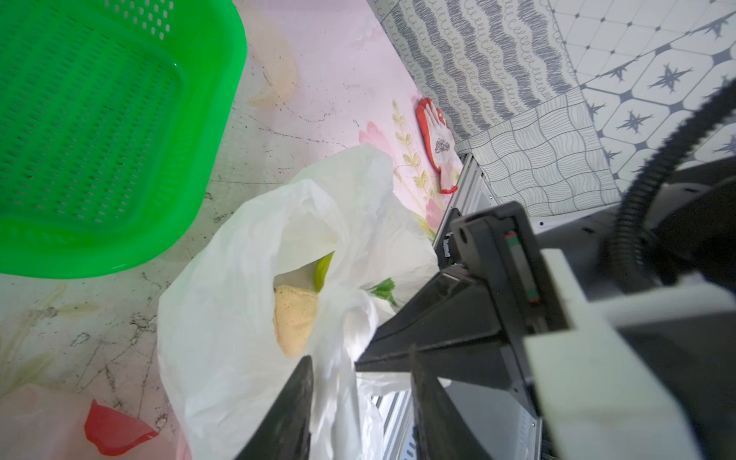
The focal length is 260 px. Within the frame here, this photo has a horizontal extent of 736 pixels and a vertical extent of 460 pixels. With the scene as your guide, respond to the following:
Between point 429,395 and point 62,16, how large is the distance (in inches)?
15.88

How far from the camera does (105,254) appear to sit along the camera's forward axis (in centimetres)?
16.4

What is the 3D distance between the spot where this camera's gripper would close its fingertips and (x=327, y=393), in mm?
22

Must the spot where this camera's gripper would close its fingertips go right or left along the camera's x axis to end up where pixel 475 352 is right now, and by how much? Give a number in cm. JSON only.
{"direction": "right", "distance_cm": 5.2}

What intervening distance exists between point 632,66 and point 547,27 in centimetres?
16.6

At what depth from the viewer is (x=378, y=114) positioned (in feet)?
1.67

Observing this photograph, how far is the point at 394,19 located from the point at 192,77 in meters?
0.52

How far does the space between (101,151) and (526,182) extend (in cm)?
85.5

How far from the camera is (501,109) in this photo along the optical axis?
0.63m

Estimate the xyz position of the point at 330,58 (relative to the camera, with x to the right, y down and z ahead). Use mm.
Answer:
(-56, -270, 450)

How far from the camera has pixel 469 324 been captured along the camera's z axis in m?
0.12

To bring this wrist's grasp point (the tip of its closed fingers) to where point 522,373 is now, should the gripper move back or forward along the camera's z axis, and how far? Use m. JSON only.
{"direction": "forward", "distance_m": 0.019}

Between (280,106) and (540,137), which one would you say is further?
(540,137)

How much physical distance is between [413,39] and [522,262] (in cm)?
66.8

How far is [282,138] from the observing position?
36.4cm

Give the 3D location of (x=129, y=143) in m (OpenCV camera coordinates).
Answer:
(-0.228, -0.073, 0.253)

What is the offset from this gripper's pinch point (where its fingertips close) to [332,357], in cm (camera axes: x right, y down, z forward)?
(-1.3, 0.3, 1.5)

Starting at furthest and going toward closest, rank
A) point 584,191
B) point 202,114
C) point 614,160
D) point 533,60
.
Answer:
point 584,191 > point 614,160 > point 533,60 > point 202,114

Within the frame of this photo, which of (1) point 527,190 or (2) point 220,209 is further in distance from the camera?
(1) point 527,190

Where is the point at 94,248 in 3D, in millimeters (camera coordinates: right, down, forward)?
(-170, 15, 163)

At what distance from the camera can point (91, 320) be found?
0.22m

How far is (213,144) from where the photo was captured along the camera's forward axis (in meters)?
0.22

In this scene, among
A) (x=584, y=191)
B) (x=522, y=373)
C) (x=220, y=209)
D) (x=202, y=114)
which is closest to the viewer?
(x=522, y=373)

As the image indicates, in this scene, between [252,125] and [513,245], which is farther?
[252,125]

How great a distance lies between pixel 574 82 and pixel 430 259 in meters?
0.60

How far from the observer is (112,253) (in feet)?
0.54

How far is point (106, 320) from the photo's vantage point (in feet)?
0.73
